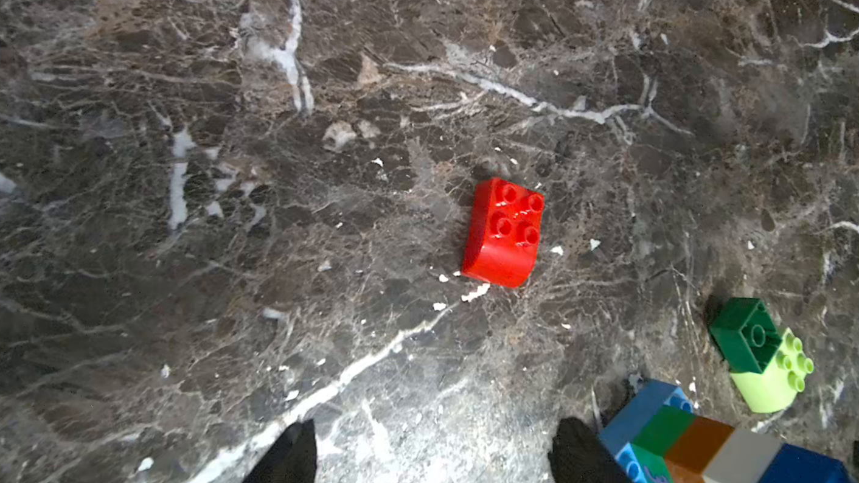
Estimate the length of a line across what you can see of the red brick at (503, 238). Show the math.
Physical size ≈ 4.9 cm
Opposite edges: (495, 284), (513, 183)
Size in pixels = √((513 - 495)² + (284 - 183)²) = 103 px
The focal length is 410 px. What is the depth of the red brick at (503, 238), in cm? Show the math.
Distance from the camera = focal length · physical size / size in pixels = 410 · 4.9 / 103 = 19.5 cm
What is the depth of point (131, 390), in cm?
15.6
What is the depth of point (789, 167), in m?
0.34
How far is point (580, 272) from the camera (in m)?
0.24
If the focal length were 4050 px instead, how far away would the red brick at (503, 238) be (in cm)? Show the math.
Distance from the camera = focal length · physical size / size in pixels = 4050 · 4.9 / 103 = 192.7 cm
